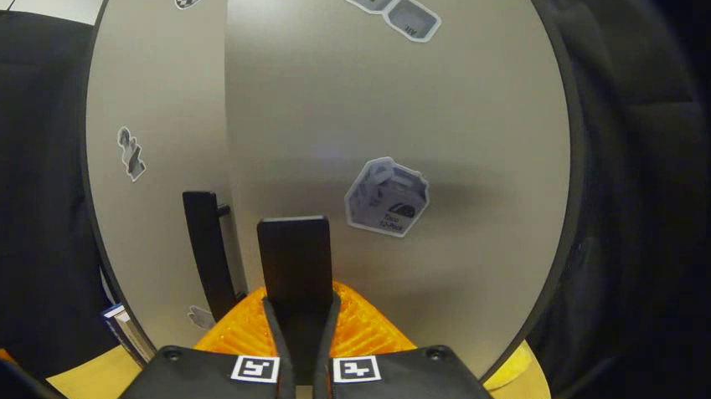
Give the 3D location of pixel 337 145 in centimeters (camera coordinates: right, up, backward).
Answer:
(-0.9, 3.2, -13.5)

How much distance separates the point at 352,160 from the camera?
13.7 cm

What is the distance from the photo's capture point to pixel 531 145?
14.1 cm

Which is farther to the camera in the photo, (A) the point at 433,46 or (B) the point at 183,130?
(B) the point at 183,130

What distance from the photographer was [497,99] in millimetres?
133

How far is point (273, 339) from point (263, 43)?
0.531ft

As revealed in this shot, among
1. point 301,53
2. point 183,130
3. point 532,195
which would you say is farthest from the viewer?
point 183,130

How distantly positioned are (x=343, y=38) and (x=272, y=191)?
104 mm

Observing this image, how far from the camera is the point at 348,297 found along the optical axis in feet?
0.41

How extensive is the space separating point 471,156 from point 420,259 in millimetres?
72

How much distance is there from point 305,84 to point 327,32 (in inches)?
1.51

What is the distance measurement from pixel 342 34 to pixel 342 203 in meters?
0.11

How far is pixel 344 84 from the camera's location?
12.8 centimetres

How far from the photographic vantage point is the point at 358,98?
13.0 cm

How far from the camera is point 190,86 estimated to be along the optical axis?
0.647ft

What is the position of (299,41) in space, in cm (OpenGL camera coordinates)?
(-2.7, 9.7, -12.0)

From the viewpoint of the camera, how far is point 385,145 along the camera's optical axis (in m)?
0.14

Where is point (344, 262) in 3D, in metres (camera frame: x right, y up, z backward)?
(-0.005, -0.041, -0.150)

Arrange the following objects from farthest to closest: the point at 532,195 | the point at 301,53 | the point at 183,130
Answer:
the point at 183,130 → the point at 532,195 → the point at 301,53

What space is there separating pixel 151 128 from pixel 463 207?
11.37 inches

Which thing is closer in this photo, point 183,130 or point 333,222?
point 333,222

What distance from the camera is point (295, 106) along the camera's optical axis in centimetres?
12.8

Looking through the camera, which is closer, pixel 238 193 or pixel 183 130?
pixel 238 193
